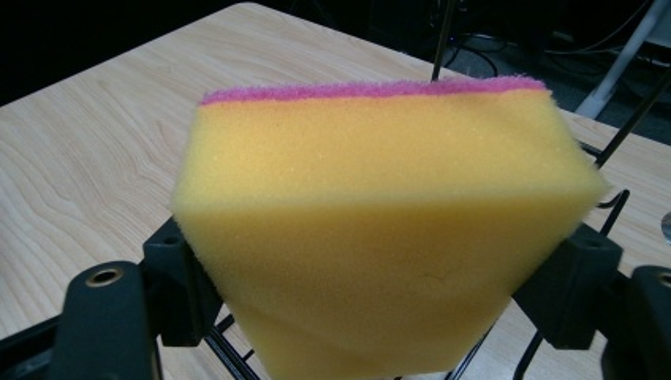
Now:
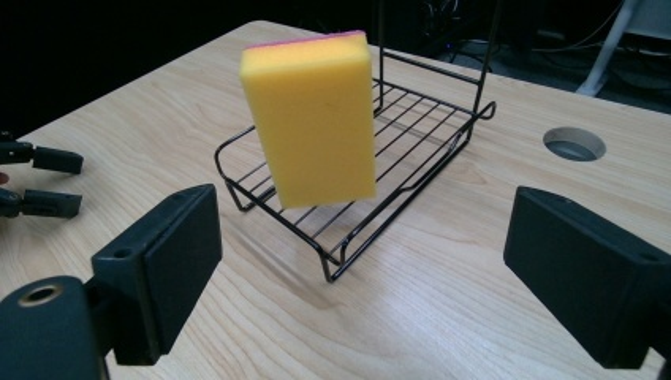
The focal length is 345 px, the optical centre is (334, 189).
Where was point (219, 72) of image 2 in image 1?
[192, 72]
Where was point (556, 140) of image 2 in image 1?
[669, 224]
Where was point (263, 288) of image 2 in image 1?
out of view
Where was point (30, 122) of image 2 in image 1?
out of view
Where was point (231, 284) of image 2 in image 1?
out of view
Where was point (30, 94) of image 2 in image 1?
out of view
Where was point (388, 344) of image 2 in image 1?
out of view
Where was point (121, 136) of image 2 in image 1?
[41, 166]
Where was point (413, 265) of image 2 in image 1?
out of view
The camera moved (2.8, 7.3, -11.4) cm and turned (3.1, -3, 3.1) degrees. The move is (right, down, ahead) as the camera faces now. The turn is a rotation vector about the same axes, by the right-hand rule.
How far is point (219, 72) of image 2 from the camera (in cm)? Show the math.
In image 1: (192, 72)
Lens distortion: small
Without the rotation = (192, 72) rotated by (-3.1, 3, -3.1) degrees = (209, 102)
Disparity in y = 102 - 72 = 30 px
Pixels from centre = 102 - 189 = -87 px
Depth = (focal length · move down - pixels from centre · move ahead) / disparity = (345 · 7.3 - (-87) · (-11.4)) / 30 = (2518.5 - 991.8) / 30 = 1526.7 / 30 = 50.9 cm
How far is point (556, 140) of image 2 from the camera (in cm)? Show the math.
In image 1: (669, 224)
Lens distortion: small
Without the rotation = (669, 224) rotated by (-3.1, 3, -3.1) degrees = (710, 226)
Disparity in x = 710 - 556 = 154 px
Pixels from centre = 710 - 334 = 376 px
Depth = (focal length · move right - pixels from centre · move ahead) / disparity = (345 · 2.8 - 376 · (-11.4)) / 154 = (966 - (-4286.4)) / 154 = 5252.4 / 154 = 34.1 cm
